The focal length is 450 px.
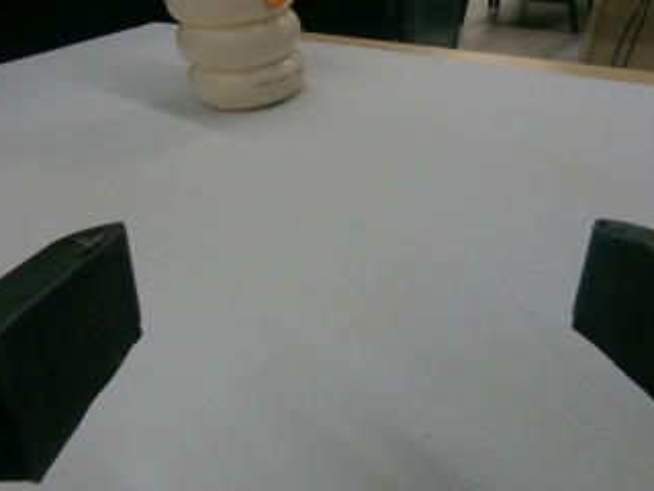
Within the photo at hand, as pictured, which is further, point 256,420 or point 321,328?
point 321,328

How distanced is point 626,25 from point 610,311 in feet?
5.075

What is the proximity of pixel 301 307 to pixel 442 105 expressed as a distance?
0.756 ft

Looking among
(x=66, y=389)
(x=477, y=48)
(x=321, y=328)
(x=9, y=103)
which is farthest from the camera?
(x=477, y=48)

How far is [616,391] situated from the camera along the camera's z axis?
0.145 m

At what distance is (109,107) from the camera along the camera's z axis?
15.88 inches

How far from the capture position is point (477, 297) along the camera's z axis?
0.184 meters

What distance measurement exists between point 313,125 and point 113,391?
23.5 centimetres

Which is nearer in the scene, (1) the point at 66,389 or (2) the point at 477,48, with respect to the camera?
(1) the point at 66,389

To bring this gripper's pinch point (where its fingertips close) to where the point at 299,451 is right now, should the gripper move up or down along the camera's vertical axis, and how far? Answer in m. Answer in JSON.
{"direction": "down", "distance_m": 0.058}

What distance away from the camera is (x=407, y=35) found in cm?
165.4

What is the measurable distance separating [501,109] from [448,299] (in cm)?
20.8

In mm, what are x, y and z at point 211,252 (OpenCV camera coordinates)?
(-58, 4, 224)

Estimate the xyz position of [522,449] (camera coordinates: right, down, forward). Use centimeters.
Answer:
(5.9, 6.1, 13.3)

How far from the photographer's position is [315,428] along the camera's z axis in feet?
0.475

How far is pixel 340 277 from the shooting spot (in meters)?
0.201

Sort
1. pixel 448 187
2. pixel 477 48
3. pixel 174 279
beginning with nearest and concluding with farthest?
pixel 174 279 < pixel 448 187 < pixel 477 48

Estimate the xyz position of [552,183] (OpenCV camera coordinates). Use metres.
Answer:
(0.125, -0.035, 0.246)

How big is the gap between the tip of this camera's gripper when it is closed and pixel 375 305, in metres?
0.076

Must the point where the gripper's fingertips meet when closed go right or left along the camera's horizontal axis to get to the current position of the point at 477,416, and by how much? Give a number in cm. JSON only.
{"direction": "right", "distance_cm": 4.0}

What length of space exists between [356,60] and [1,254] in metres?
0.358

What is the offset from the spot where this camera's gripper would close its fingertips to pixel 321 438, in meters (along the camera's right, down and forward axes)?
(-0.010, 0.056, 0.030)

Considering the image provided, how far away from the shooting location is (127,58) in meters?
0.537

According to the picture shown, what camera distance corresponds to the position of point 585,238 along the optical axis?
0.681ft

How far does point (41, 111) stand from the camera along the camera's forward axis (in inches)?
16.16

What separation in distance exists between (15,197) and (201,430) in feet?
0.757

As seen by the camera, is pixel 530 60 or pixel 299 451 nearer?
pixel 299 451
